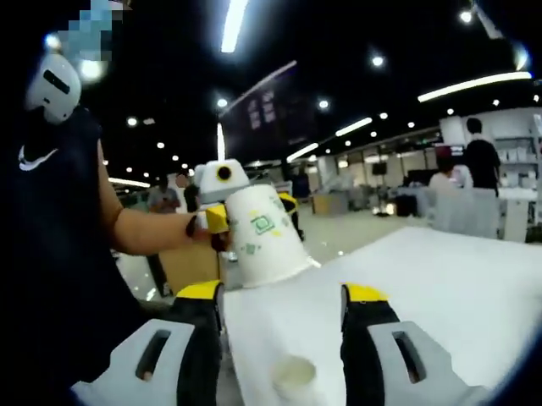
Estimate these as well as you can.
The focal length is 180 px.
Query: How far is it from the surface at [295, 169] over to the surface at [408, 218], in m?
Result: About 4.209 m.
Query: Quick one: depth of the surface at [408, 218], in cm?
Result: Its depth is about 370.8 cm.
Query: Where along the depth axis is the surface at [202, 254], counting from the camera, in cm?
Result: That's 188.8 cm.
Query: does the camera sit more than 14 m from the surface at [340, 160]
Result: nope
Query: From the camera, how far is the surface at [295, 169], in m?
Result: Maybe 6.511 m.
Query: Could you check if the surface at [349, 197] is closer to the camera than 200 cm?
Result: nope
